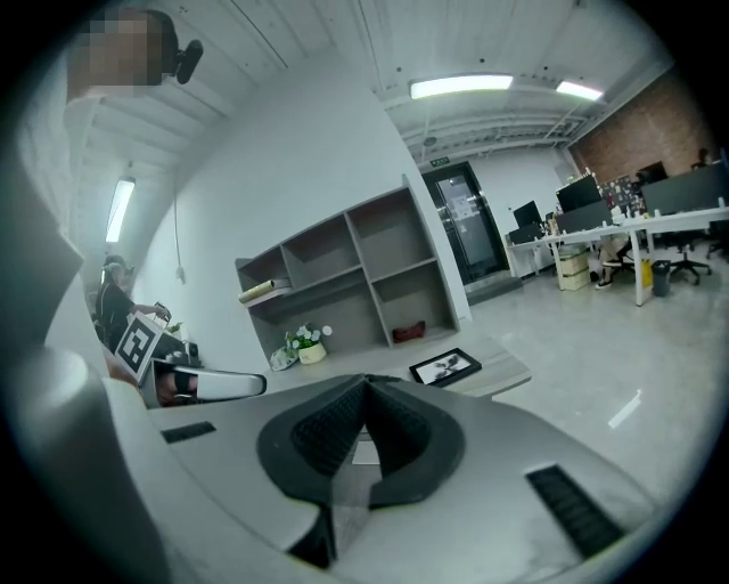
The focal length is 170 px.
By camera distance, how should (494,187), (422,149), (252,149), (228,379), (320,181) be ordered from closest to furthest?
1. (228,379)
2. (320,181)
3. (252,149)
4. (422,149)
5. (494,187)

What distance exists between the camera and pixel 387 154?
672 mm

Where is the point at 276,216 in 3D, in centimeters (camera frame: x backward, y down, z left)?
(-82.3, -39.7, 47.2)

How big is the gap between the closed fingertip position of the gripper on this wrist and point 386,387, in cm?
2.5

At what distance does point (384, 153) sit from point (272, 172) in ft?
2.097

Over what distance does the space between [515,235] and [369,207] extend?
3.435 metres

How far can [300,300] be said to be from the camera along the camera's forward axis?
0.838m

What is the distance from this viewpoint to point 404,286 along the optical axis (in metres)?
0.723

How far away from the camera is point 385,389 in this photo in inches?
3.50

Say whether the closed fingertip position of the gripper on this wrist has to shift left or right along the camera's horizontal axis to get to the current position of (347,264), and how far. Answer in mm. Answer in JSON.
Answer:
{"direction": "left", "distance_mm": 64}

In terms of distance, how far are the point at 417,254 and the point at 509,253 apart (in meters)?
3.609

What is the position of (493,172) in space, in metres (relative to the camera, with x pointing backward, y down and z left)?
(-2.757, -2.549, -2.838)

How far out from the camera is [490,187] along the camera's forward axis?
2849 millimetres

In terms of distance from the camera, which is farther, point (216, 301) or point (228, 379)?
point (216, 301)

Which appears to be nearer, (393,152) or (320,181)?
(393,152)

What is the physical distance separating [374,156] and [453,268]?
0.631 m

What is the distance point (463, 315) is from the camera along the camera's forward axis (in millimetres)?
679

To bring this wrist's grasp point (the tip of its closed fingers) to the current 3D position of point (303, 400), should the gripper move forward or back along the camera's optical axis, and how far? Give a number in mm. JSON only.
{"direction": "back", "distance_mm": 39}

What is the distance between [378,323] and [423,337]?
209mm

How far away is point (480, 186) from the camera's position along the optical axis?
2.926 metres

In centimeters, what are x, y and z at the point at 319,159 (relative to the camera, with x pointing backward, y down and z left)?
(-74.3, -67.4, 22.8)

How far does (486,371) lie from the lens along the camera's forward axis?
0.317 m

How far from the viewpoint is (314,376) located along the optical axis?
1.977ft

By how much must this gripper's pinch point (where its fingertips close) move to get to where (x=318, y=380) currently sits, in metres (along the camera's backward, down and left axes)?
(-0.464, 0.278, 0.158)

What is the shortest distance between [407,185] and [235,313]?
120.1 cm

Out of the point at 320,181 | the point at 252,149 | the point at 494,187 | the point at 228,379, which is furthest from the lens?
the point at 494,187
